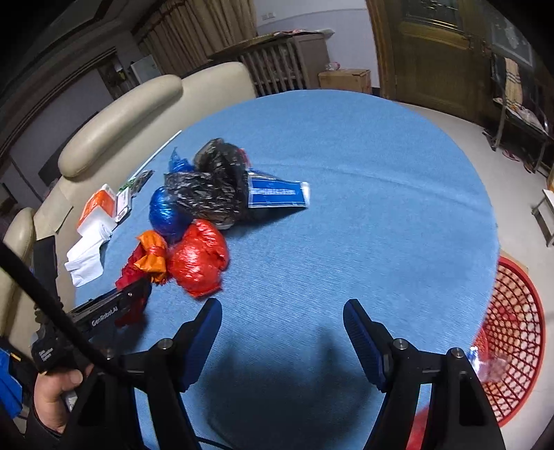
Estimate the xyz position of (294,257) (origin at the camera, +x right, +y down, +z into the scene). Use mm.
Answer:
(15, 13, 212)

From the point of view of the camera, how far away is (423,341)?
0.427 feet

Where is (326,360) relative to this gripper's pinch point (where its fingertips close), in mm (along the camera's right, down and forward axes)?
(35, 55, 19)

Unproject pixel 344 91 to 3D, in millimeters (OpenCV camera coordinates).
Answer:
(188, -445, 484)

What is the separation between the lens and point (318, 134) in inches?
13.61

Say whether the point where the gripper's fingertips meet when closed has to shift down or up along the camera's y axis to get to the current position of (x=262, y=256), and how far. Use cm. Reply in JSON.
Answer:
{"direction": "up", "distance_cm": 2.4}

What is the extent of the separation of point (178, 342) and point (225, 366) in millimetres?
113

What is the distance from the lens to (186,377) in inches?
2.49

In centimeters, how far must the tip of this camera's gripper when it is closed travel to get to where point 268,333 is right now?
6.1

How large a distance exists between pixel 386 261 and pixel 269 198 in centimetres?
13.3

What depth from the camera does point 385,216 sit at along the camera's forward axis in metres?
0.211

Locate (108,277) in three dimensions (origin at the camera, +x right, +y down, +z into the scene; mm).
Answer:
(-297, 57, 279)

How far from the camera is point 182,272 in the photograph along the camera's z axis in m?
0.186

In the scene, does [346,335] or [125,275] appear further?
[125,275]

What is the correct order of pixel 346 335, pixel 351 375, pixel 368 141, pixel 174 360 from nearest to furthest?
pixel 174 360
pixel 351 375
pixel 346 335
pixel 368 141

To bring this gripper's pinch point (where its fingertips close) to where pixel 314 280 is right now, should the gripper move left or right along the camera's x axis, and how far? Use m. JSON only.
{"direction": "right", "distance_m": 0.031}

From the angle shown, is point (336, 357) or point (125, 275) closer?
point (336, 357)

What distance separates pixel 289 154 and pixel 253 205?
164mm

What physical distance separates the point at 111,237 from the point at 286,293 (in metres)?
0.404

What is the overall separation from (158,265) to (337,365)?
0.695 feet

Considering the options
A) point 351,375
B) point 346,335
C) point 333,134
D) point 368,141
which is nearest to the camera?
point 351,375

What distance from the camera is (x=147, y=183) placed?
439 mm

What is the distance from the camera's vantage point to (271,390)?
0.143 meters

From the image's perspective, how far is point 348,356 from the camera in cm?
14.5

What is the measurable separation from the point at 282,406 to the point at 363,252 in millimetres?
155

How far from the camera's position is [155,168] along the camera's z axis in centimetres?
47.9

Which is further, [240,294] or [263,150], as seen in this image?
[263,150]
